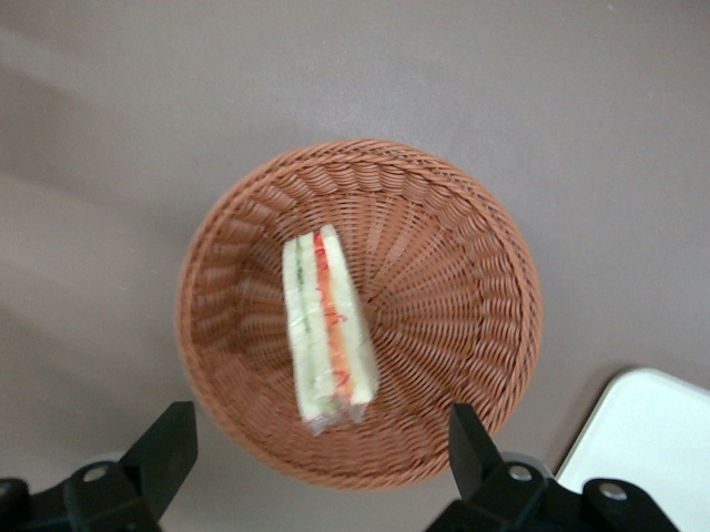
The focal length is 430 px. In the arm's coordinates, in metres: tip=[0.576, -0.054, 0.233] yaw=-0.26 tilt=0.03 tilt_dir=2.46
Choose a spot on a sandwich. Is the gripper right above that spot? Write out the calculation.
Sandwich: pixel (325, 327)
Spot straight below the gripper: (345, 315)
Offset right in the picture: about -0.013 m
Offset up in the picture: about -0.008 m
Picture right, in the arm's axes = (cos(yaw), sin(yaw)) = (cos(-0.26), sin(-0.26)) = (0.966, -0.257)
Picture up, in the arm's axes = (-sin(yaw), cos(yaw)) = (0.257, 0.966)
Move = offset right * picture right + offset up * picture up = -0.013 * (0.966, -0.257) + (-0.008) * (0.257, 0.966) = (-0.015, -0.004) m
Target = tip + move = (0.576, -0.054) + (-0.015, -0.004) = (0.561, -0.058) m
Length of the move = sqrt((-0.015)^2 + (-0.004)^2) = 0.016 m
Lined up (within 0.02 m)? 0.016 < 0.02, so yes
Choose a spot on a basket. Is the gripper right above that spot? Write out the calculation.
Basket: pixel (466, 223)
Spot straight below the gripper: (345, 315)
Offset right in the picture: about 0.095 m
Offset up in the picture: about 0.062 m
Picture right, in the arm's axes = (cos(yaw), sin(yaw)) = (cos(-0.26), sin(-0.26)) = (0.966, -0.257)
Picture up, in the arm's axes = (-sin(yaw), cos(yaw)) = (0.257, 0.966)
Move = offset right * picture right + offset up * picture up = 0.095 * (0.966, -0.257) + 0.062 * (0.257, 0.966) = (0.108, 0.035) m
Target = tip + move = (0.576, -0.054) + (0.108, 0.035) = (0.684, -0.019) m
Length of the move = sqrt(0.108^2 + 0.035^2) = 0.114 m
Lined up (within 0.02 m)? 0.114 >= 0.02, so no
